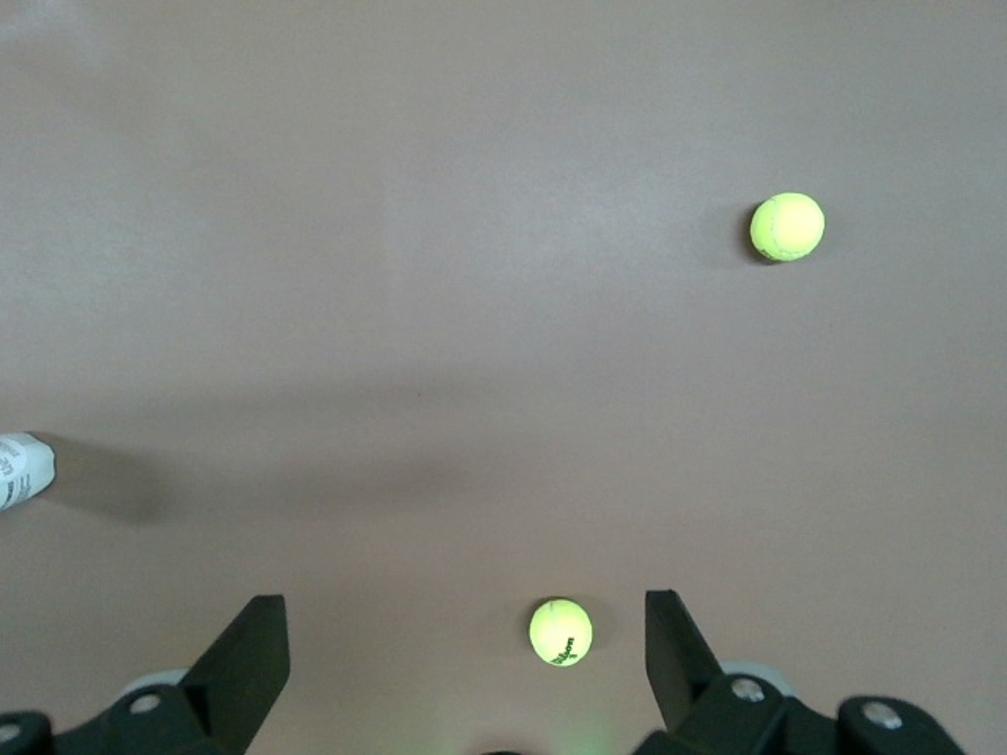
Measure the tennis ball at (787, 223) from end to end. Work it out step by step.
True span ≈ 6.2 cm
Endpoints: (787, 194), (787, 260)
Span in the image = 260 - 194 = 66 px
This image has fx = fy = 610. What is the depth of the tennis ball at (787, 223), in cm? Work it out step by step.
Distance = focal length * true span / span in the image = 610 * 6.2 / 66 = 57.3 cm
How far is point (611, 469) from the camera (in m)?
0.667
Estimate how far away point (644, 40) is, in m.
0.595
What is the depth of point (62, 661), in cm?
70.3
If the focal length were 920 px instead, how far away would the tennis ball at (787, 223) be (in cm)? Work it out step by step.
Distance = focal length * true span / span in the image = 920 * 6.2 / 66 = 86.4 cm
